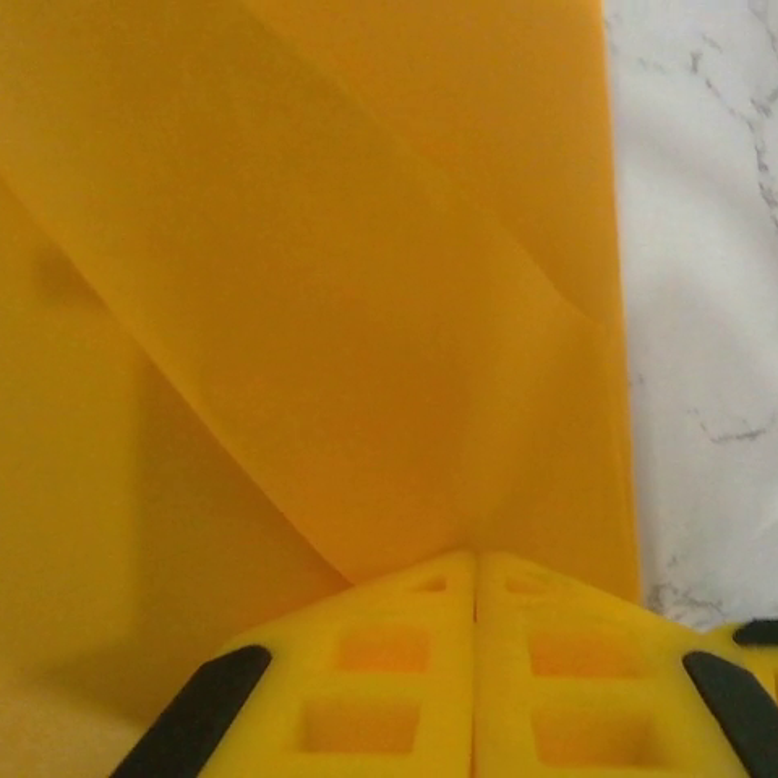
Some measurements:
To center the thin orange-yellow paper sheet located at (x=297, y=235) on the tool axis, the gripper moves 0.020 m to the left and 0.053 m up.
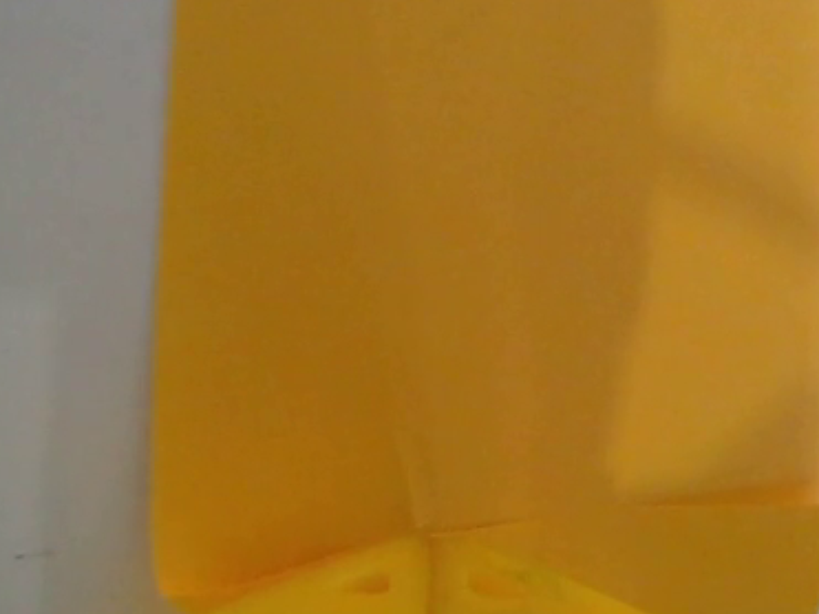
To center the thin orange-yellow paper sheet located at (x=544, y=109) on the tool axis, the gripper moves 0.011 m to the right and 0.047 m up.
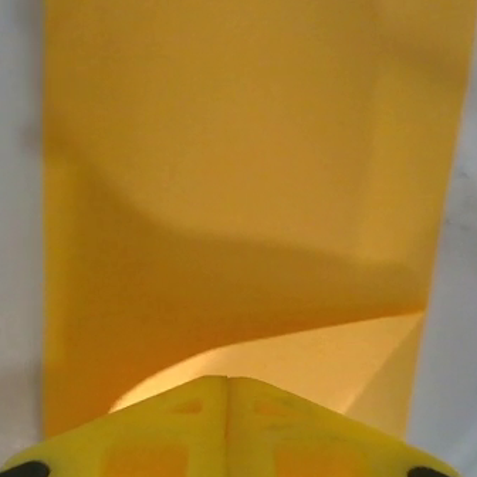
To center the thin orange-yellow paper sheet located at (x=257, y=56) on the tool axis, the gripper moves 0.005 m to the right and 0.051 m up.
